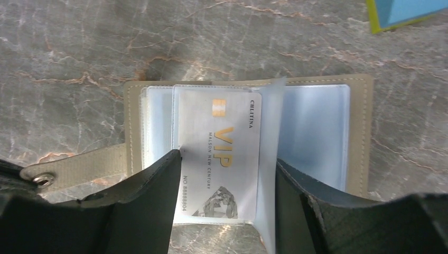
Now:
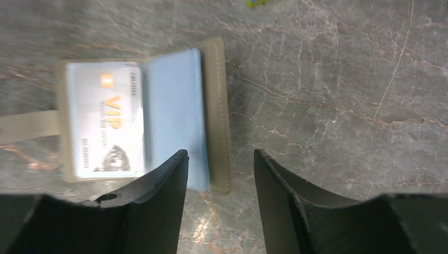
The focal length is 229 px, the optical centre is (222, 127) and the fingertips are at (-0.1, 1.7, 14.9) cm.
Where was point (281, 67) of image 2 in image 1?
[402, 115]
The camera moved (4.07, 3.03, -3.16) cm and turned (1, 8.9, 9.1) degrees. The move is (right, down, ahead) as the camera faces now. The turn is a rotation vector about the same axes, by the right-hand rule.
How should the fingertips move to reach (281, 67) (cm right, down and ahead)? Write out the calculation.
Same point in image 1: (402, 115)
Lens distortion: small
With the camera's turn undone = (402, 115) rotated by (-1, -8.9, -9.1) degrees = (347, 97)
Disparity in x = 347 - 281 = 66 px
Pixels from centre = 347 - 222 = 125 px
Depth = (focal length * move right - pixels from centre * move ahead) / disparity = (229 * 4.07 - 125 * (-3.16)) / 66 = (932.03 - (-395)) / 66 = 1327.03 / 66 = 20.1 cm
Right of the camera = (x - centre x) * depth / focal length = (281 - 222) * 20.1 / 229 = 5.2 cm
Down from the camera = (y - centre y) * depth / focal length = (67 - 127) * 20.1 / 229 = -5.3 cm
Offset = (right, down, depth) - fingertips = (5.2, -5.3, 20.1) - (-0.1, 1.7, 14.9) = (5.3, -7.0, 5.2) cm
Between the fingers? no
